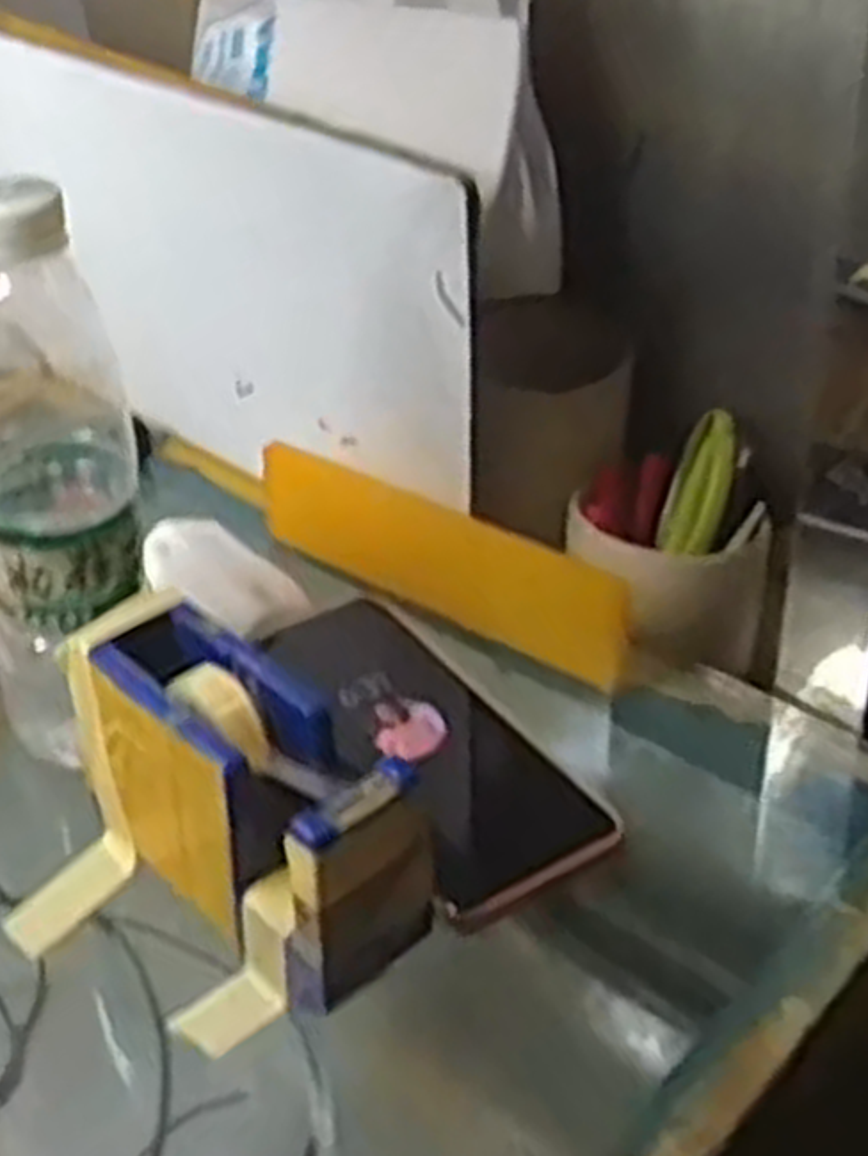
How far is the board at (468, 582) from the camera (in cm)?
61.3
